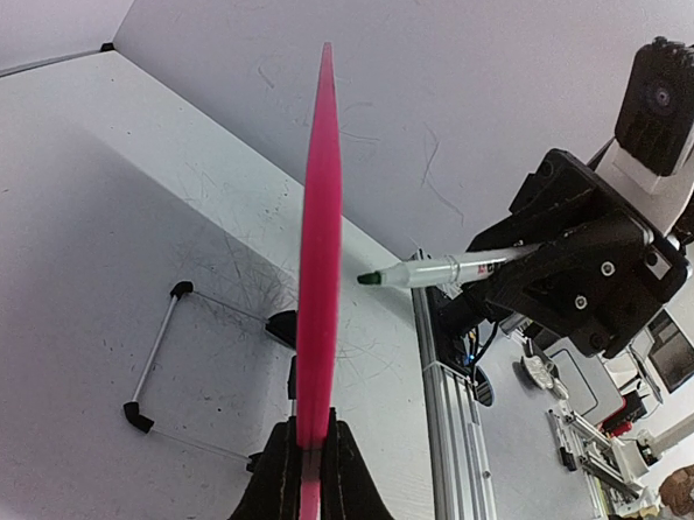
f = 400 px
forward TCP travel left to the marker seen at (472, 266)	4.6cm
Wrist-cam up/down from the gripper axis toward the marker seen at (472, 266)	up
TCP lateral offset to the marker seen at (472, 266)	right: 5.3cm
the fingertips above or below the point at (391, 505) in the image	above
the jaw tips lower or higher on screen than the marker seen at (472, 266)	lower
